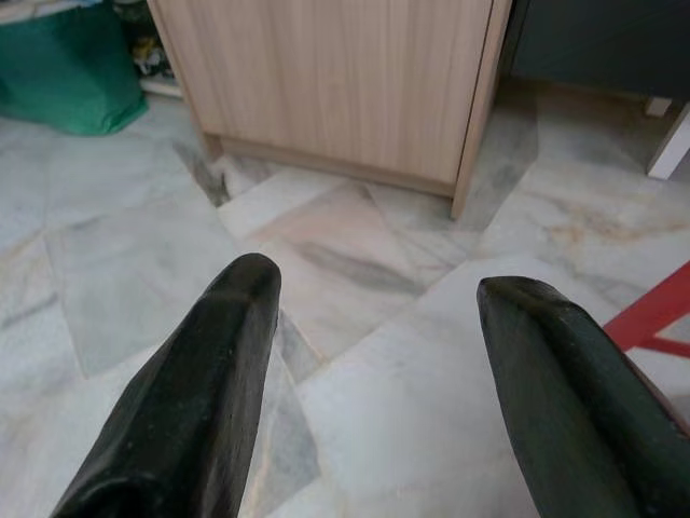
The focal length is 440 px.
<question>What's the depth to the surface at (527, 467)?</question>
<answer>8.2 centimetres</answer>
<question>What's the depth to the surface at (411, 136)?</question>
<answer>75.1 centimetres</answer>
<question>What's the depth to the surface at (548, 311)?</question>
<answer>7.5 centimetres</answer>
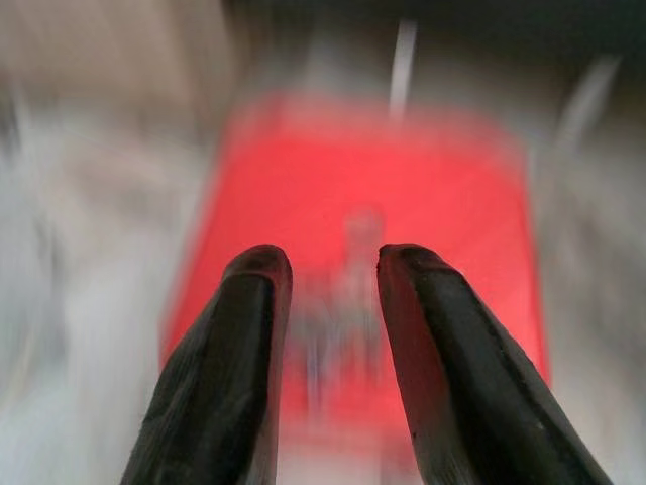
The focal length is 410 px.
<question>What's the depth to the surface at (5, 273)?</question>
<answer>78.7 centimetres</answer>
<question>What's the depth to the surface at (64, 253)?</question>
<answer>80.2 centimetres</answer>
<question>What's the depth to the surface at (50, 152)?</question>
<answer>90.2 centimetres</answer>
